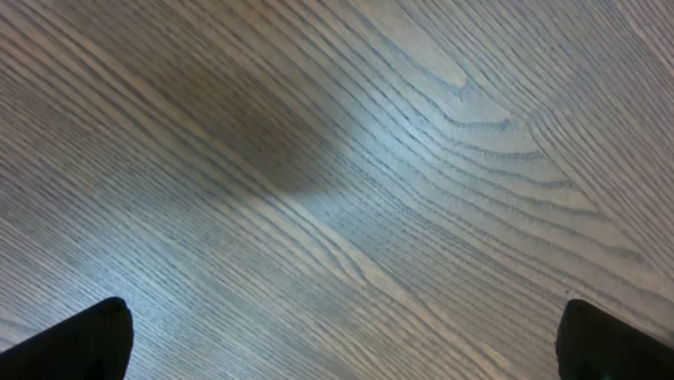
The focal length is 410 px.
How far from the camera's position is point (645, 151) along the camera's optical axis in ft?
0.85

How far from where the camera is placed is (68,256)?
236 mm

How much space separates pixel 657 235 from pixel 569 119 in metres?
0.11

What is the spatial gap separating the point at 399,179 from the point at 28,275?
0.737 ft

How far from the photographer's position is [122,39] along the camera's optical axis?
0.21 metres

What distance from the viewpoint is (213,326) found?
0.848 ft

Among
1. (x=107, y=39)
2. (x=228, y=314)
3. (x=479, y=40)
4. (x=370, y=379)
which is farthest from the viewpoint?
(x=370, y=379)

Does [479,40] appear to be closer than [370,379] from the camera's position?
Yes

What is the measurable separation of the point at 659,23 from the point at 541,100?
0.278ft

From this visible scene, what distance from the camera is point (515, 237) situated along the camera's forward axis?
267 mm

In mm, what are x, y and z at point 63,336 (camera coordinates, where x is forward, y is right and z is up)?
(74, -50, -27)

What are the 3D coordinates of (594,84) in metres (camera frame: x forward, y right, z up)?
(0.245, 0.158, 0.065)

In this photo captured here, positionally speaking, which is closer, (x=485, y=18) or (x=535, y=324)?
(x=485, y=18)

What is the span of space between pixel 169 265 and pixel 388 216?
13.5cm

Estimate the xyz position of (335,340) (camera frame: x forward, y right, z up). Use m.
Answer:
(0.272, -0.001, -0.099)

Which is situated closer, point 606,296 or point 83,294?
point 83,294

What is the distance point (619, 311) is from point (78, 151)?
1.212 feet

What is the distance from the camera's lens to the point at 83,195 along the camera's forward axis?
0.23m

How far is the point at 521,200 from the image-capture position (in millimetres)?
260

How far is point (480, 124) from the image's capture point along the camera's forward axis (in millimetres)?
243

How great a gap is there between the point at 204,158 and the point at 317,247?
85 mm

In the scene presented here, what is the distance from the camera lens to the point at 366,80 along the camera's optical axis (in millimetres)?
229

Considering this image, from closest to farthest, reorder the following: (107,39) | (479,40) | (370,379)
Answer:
(107,39), (479,40), (370,379)
